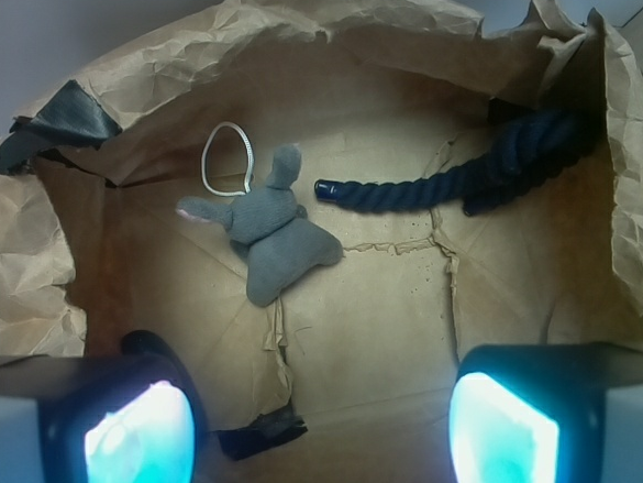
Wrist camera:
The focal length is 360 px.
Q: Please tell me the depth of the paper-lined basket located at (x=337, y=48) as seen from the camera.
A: 18.6 cm
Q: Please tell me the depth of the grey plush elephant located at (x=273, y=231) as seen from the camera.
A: 18.3 cm
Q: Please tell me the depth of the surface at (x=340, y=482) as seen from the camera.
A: 20.3 cm
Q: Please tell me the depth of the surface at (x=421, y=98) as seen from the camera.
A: 22.3 cm
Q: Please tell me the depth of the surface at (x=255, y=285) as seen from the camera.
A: 19.3 cm
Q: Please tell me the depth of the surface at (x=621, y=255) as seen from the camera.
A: 12.7 cm
